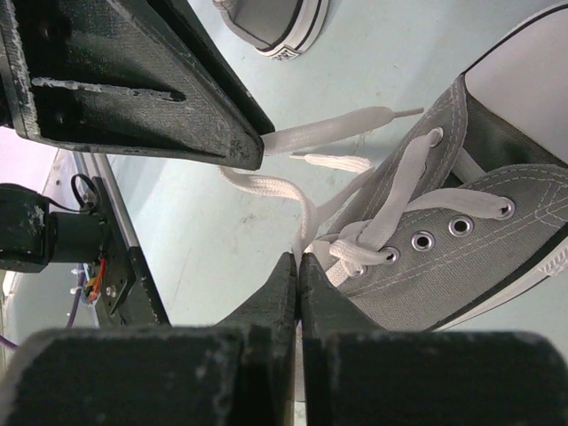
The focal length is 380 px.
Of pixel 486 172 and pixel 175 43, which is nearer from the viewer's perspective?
pixel 175 43

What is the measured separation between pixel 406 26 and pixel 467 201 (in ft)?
0.461

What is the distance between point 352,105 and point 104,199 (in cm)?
38.9

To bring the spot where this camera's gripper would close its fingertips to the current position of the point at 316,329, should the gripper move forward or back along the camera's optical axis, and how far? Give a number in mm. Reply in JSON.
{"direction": "back", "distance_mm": 74}

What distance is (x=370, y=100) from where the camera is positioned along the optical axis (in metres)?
0.246

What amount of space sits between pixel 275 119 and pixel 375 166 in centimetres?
10.7

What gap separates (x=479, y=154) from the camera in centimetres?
15.3

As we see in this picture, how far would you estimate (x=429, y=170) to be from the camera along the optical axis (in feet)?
0.523

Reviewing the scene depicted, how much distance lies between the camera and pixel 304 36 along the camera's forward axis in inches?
10.93

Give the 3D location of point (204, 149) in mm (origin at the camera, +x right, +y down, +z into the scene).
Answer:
(-30, -24, 146)

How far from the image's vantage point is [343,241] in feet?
0.558

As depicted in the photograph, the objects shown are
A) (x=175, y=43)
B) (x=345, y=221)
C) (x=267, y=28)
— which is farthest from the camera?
(x=267, y=28)

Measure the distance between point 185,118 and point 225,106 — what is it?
0.016 metres

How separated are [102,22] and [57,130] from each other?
0.043 m

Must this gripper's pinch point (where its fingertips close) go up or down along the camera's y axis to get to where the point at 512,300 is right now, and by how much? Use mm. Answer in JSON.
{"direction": "down", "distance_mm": 24}

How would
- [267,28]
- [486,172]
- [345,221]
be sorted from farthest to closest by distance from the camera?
[267,28] > [345,221] > [486,172]

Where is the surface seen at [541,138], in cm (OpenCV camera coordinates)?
(9.6, -2.8, 13.8)

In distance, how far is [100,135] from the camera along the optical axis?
14.6 cm

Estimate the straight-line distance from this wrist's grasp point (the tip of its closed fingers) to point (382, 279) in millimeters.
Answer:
49

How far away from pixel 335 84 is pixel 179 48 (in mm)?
162

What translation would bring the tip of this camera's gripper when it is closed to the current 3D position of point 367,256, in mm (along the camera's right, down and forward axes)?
(31, 1, 17)

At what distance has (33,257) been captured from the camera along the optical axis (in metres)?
0.423

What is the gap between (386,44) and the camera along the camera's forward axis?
9.53 inches

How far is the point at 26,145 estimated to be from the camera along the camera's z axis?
70.2 cm

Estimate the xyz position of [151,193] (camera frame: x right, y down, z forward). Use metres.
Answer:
(-0.153, -0.023, 0.446)

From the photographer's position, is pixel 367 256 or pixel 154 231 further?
pixel 154 231
